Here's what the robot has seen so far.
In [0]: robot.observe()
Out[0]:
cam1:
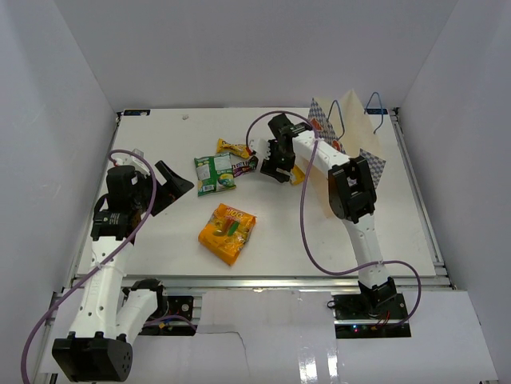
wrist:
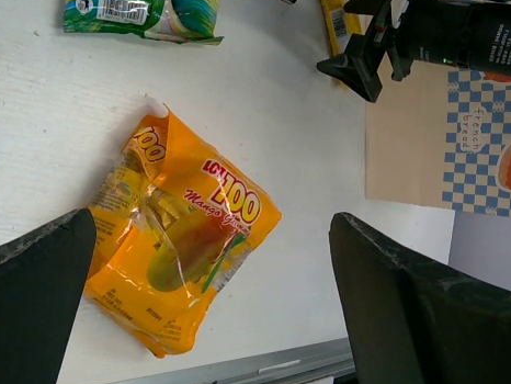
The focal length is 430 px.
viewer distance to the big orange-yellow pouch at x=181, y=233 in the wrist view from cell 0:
33 cm
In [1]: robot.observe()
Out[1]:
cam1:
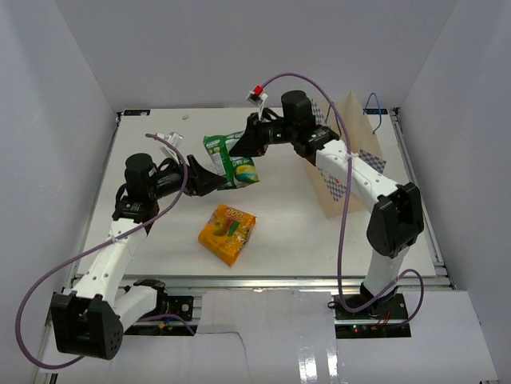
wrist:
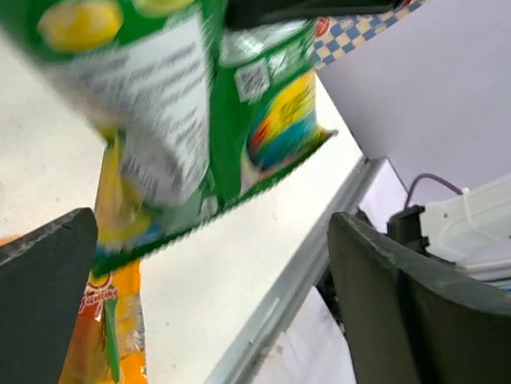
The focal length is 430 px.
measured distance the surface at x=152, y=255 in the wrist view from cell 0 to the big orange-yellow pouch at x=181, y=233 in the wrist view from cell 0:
3 cm
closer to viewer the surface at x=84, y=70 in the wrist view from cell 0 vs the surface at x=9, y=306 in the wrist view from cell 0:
the surface at x=9, y=306 in the wrist view from cell 0
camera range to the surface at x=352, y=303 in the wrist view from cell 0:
13 cm
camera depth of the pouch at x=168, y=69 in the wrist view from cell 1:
11 cm
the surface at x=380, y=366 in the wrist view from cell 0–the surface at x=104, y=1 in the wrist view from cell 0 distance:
29 cm
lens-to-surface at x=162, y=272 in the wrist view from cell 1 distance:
42 cm
